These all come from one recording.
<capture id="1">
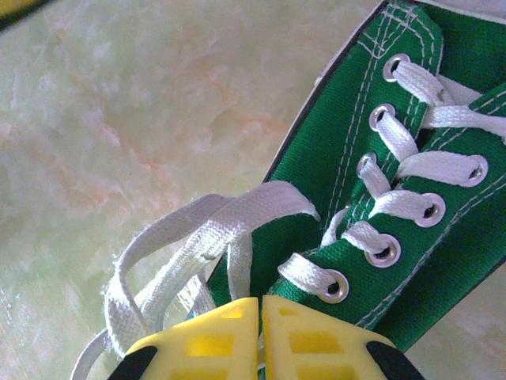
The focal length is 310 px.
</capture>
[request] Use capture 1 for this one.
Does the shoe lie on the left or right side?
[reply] Right
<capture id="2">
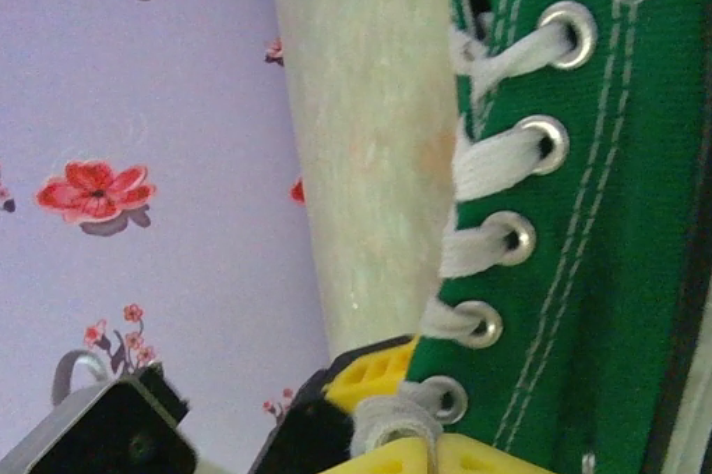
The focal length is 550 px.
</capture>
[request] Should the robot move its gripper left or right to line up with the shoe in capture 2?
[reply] Right
